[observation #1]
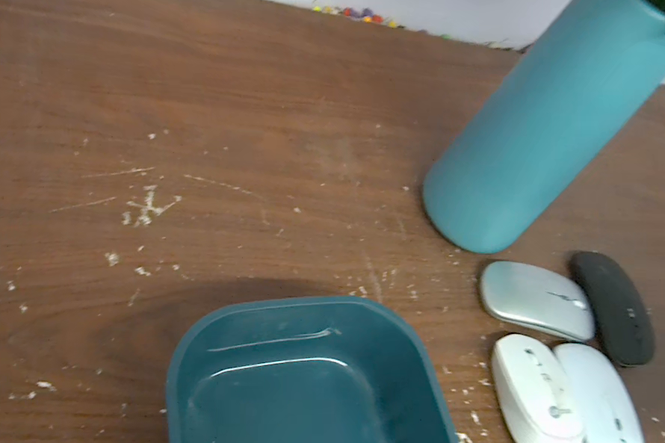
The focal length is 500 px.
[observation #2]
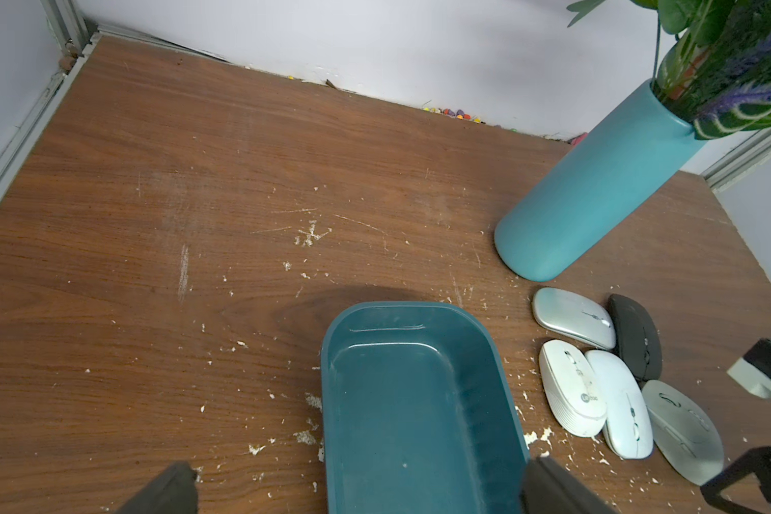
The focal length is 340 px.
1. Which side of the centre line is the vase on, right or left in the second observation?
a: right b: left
a
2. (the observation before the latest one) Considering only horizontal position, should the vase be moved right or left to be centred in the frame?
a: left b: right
a
